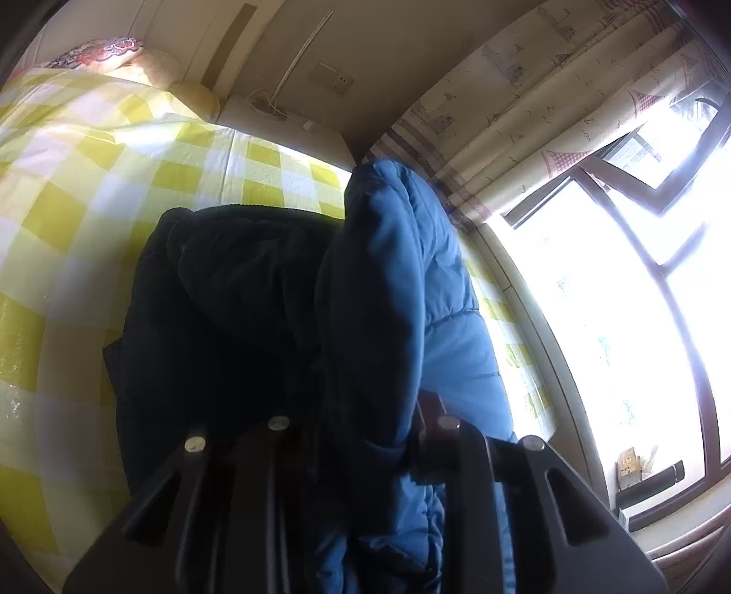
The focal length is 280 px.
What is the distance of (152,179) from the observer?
0.220 m

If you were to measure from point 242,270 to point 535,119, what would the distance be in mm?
848

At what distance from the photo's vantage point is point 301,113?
0.953 metres

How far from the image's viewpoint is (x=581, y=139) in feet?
1.542

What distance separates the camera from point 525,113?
1.992 ft

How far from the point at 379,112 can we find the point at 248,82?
0.579m

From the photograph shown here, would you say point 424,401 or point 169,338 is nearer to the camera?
point 424,401

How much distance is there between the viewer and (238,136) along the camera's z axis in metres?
0.361

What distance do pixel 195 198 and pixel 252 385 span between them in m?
0.223

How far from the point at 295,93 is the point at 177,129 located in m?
0.832

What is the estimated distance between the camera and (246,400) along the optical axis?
0.471ft

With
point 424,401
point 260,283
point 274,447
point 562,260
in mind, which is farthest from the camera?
point 562,260

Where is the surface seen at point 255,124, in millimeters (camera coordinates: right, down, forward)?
(-344, -555, 714)

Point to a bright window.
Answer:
(617, 297)

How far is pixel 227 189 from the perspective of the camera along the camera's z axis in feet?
0.935

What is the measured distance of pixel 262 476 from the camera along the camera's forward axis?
0.181ft

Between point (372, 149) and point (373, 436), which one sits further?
point (372, 149)

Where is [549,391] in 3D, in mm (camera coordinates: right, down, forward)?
(441, 217, 542)
